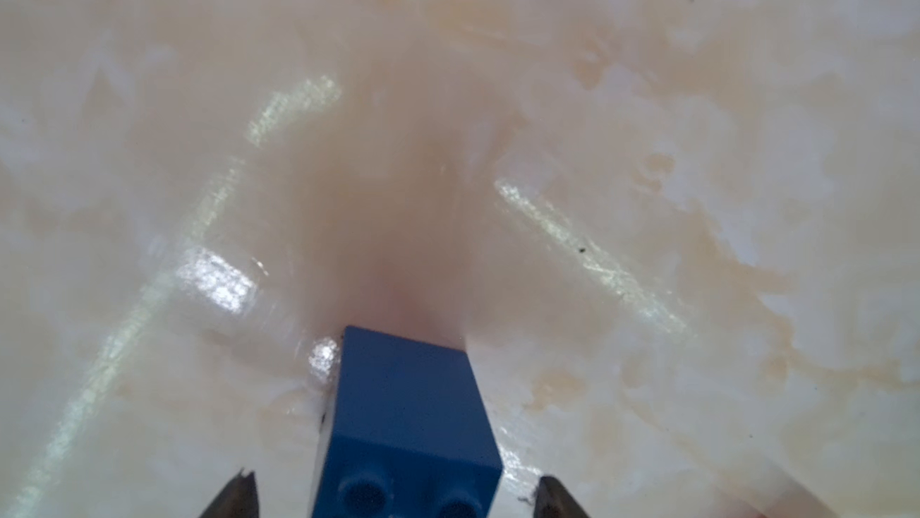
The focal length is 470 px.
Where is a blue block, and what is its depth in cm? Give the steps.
Position in the image: (412, 468)
Edges: (320, 457), (493, 496)
Apparent span = sqrt((493 - 320)^2 + (496 - 457)^2) = 177 px
True span ≈ 3.0 cm
Depth = focal length * true span / apparent span = 470 * 3.0 / 177 = 8.0 cm
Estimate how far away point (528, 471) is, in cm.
12.9
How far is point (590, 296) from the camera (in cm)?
11.6
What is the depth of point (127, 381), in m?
0.118
